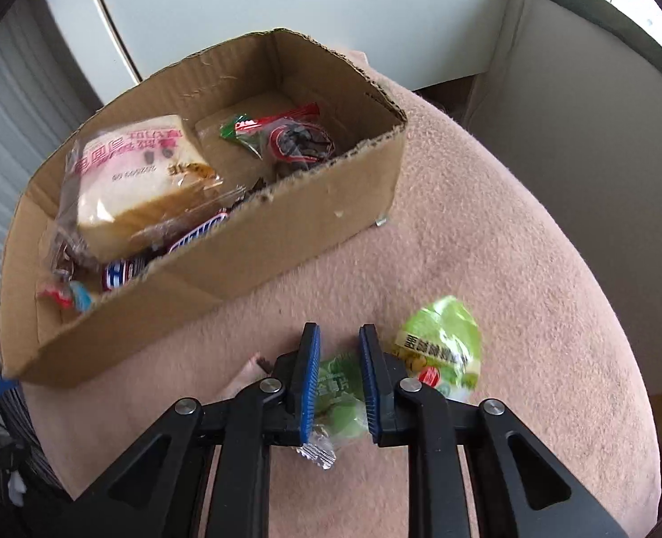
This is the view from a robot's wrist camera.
### Which one is more distant from the lens: the spot at pixel (523,238) or the cardboard box at (263,244)?
a) the cardboard box at (263,244)
b) the spot at pixel (523,238)
b

### Which one is more distant from the lens: the green snack packet at (339,397) or the spot at pixel (269,94)?
a) the green snack packet at (339,397)
b) the spot at pixel (269,94)
b

### Which one is more distant from the lens: the small pink-white sachet at (245,376) or the spot at pixel (219,40)?
a) the small pink-white sachet at (245,376)
b) the spot at pixel (219,40)
b

### Would the bagged sandwich cake at (133,191) be more than 2 inches from the camera in this shot?
a) Yes
b) No
a

### How far would I have to move to get from the small pink-white sachet at (245,376) to the bagged sandwich cake at (133,191) in a straight line?
a) 13.0 inches
b) 4.0 inches
c) 2.2 inches
d) 7.2 inches
b

### camera to the spot at pixel (135,159) distance pls
a) 10.4 inches
b) 6.7 inches
c) 16.1 inches
d) 4.3 inches
d

### In this picture, how far from the camera is the spot at pixel (328,411)?
a) 4.2 inches
b) 1.3 inches
c) 7.5 inches
d) 2.3 inches
a

